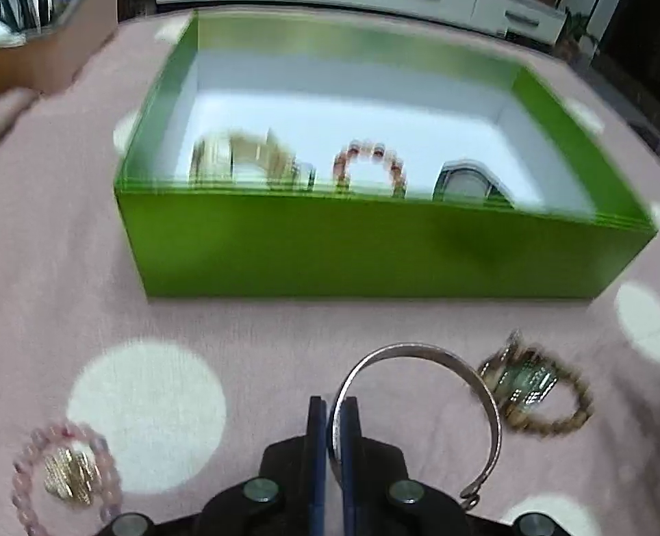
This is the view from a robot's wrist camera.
<question>Tell me how far into the scene the spot at pixel x=298, y=79 sits, measured from the camera. Report lengths in centimeters.</question>
<answer>31.3 centimetres</answer>
<question>Along the viewing direction, how far away is the spot at pixel x=537, y=119? Report lengths in centimeters.</question>
<answer>30.5 centimetres</answer>
<question>At what distance from the camera does the spot at pixel x=324, y=271 appear? Report lengths in centimeters.</question>
<answer>18.6 centimetres</answer>
<question>Compare the depth of the spot at pixel x=538, y=454 and the spot at pixel x=55, y=176; which is closer to the camera?</question>
<answer>the spot at pixel x=538, y=454</answer>
<question>Find the depth of the spot at pixel x=610, y=153. Report lengths in centimeters.</question>
<answer>39.8 centimetres</answer>
<question>So how far away from us is the spot at pixel x=120, y=352 in this picture? Report lengths in centimeters.</question>
<answer>16.6 centimetres</answer>
<question>Between the spot at pixel x=298, y=79 and the spot at pixel x=120, y=352, how far is it? Report lengths in centimeters.</question>
<answer>24.7 centimetres</answer>
